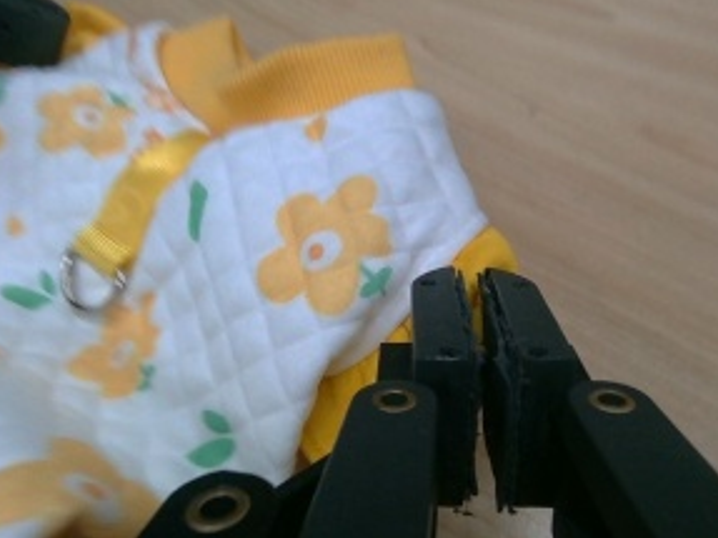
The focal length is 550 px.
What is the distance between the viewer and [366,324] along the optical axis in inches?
3.90

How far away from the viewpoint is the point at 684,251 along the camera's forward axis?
0.141 m

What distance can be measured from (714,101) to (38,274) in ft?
0.698

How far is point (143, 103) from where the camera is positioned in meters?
0.173

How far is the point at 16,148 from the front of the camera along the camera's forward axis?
174 millimetres

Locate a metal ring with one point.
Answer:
(91, 281)

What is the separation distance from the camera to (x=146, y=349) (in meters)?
0.125

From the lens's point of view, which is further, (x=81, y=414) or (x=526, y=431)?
(x=81, y=414)

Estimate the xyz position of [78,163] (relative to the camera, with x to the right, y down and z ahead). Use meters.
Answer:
(-0.077, -0.029, 0.162)

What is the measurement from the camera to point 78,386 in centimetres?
12.5

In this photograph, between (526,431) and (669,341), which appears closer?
(526,431)

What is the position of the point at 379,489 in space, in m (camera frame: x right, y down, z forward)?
(0.002, 0.022, 0.055)

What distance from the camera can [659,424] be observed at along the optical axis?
0.060 m

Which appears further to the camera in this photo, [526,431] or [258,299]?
[258,299]

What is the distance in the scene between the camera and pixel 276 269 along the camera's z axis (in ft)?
0.351

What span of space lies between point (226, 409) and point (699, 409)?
104mm

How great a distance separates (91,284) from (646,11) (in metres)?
0.216

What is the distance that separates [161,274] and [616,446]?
10.5cm
